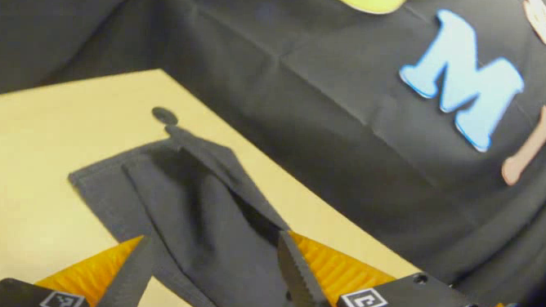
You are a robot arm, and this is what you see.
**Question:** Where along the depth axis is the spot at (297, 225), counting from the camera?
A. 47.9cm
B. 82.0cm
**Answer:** A

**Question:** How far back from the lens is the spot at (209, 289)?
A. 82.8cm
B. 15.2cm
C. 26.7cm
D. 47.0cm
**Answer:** C

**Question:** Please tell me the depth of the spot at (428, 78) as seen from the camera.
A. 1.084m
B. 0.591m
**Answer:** B

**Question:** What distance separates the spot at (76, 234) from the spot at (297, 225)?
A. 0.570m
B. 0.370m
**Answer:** B

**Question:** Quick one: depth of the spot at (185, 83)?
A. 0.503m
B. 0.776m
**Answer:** B

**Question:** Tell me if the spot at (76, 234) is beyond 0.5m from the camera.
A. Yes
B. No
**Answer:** B

